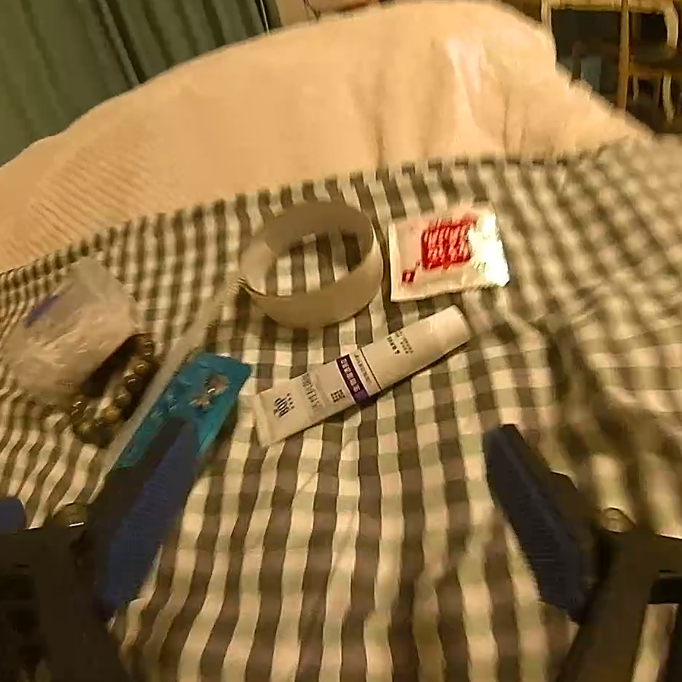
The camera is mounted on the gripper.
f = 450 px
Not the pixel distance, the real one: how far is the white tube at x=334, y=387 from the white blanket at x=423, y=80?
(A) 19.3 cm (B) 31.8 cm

B

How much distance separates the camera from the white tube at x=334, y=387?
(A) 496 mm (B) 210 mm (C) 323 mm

B

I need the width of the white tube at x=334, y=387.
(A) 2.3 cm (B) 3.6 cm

A

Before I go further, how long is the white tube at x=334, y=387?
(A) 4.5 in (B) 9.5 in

A

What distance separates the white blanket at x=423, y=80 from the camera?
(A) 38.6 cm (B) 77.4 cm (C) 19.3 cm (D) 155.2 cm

A

